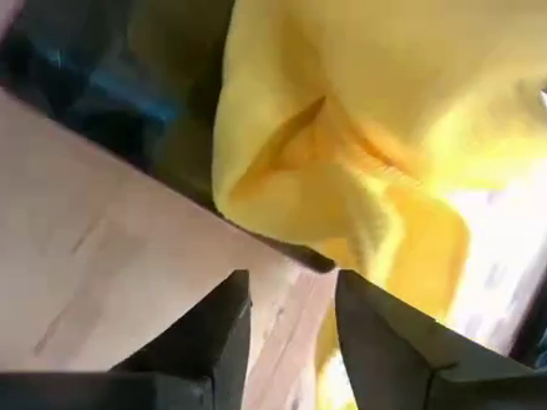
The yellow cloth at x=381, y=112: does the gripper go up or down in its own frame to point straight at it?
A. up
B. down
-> A
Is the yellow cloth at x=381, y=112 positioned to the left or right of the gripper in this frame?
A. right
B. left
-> A
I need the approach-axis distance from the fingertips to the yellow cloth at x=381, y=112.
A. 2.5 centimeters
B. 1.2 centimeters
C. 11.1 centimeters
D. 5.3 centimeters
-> A
